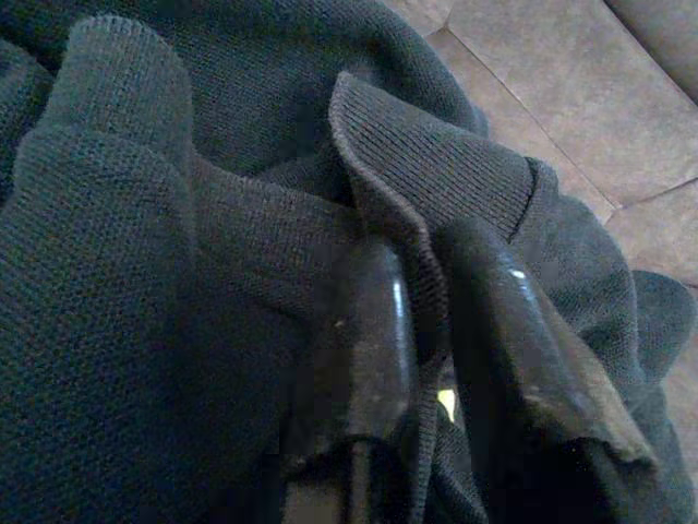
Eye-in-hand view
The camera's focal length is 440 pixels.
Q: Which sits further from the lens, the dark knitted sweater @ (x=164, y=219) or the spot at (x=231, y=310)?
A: the spot at (x=231, y=310)
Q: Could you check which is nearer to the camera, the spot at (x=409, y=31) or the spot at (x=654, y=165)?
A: the spot at (x=409, y=31)
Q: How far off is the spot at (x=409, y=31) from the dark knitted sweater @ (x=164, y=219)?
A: 7.8 centimeters
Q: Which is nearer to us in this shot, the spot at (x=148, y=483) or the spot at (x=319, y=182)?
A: the spot at (x=148, y=483)
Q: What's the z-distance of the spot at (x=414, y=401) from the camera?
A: 5.6 centimeters
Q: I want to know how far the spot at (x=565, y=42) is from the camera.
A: 63.4 centimeters
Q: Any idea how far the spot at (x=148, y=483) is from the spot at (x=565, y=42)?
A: 75.0 centimeters
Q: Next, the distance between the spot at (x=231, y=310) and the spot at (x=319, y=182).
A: 3.4 centimeters
